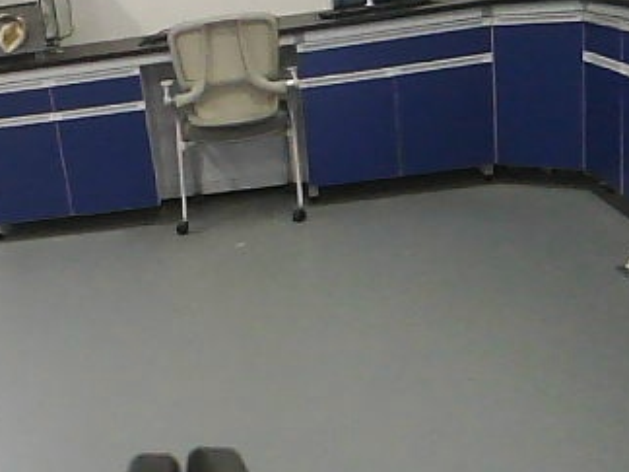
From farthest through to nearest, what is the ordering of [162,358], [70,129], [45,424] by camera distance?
[70,129], [162,358], [45,424]

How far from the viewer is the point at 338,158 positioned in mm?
4184

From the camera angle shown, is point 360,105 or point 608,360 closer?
point 608,360

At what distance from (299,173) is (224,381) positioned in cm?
170.7

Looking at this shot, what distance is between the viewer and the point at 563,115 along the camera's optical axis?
3.972 metres

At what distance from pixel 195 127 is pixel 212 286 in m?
0.898

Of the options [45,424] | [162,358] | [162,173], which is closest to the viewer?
[45,424]

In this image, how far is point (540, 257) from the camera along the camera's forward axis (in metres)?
3.297

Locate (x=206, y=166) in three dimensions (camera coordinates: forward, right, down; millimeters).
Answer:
(4492, -503, -329)

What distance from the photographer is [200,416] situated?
2375mm

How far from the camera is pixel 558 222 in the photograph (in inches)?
143.09

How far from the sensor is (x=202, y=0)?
463.2cm

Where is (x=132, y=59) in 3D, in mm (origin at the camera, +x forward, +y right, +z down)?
(3982, -755, -740)

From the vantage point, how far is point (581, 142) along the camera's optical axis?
395.1cm

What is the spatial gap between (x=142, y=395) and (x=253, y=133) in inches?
67.50

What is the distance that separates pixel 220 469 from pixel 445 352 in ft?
8.397

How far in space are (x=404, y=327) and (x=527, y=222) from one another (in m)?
1.044

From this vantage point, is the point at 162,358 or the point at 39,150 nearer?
the point at 162,358

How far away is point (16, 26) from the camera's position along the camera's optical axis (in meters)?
4.045

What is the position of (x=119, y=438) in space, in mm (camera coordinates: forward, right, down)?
(2299, -475, 496)

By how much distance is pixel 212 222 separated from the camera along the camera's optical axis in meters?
4.144

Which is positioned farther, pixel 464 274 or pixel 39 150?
pixel 39 150

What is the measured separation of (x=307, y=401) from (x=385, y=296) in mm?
742
